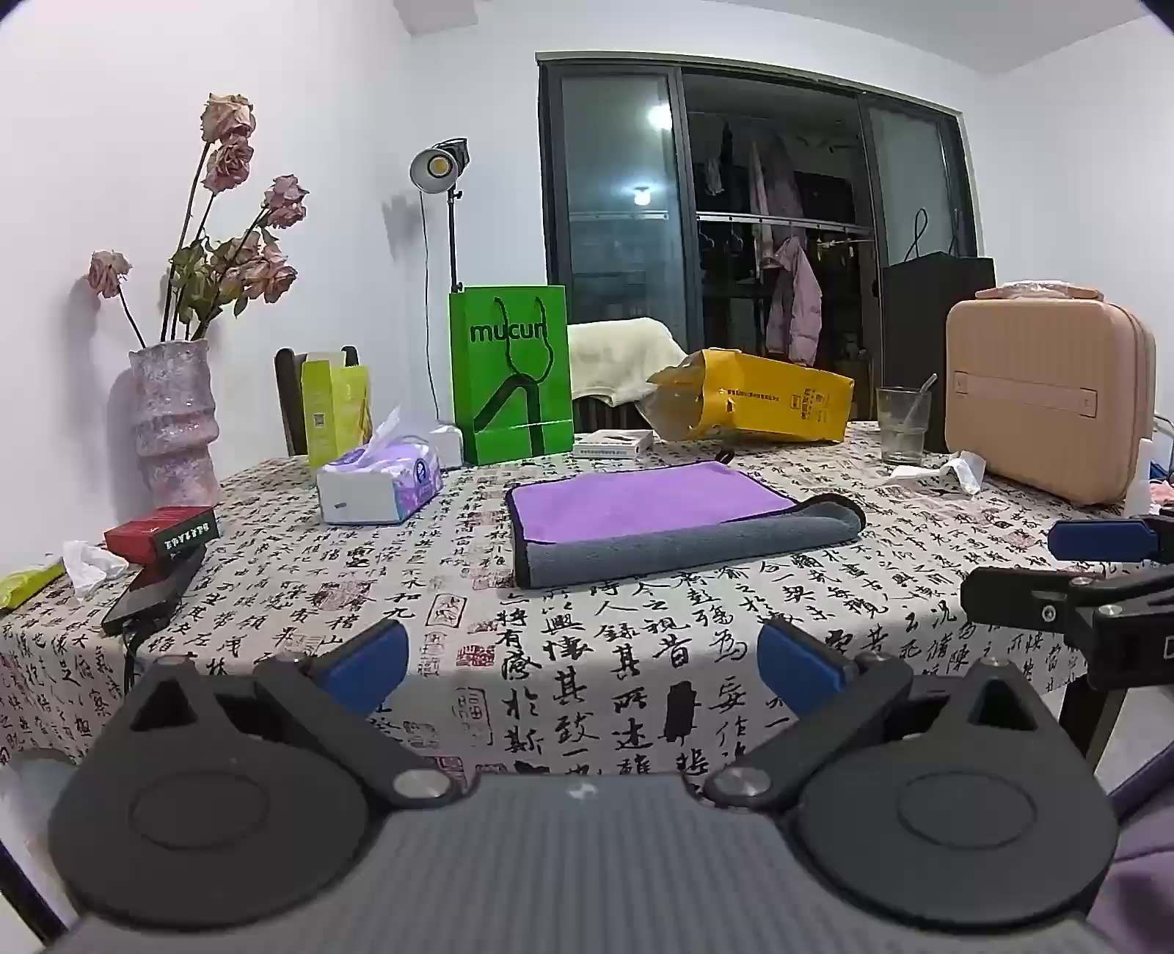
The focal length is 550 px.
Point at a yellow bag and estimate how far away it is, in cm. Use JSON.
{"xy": [719, 392], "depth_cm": 73.3}
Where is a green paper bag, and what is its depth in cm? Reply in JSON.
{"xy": [511, 365], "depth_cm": 81.8}
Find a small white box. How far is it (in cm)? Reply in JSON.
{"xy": [621, 445], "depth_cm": 81.2}
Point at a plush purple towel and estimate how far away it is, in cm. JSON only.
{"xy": [580, 508], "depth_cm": 55.4}
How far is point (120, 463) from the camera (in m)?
0.56
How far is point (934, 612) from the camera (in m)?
0.30
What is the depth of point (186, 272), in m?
0.49
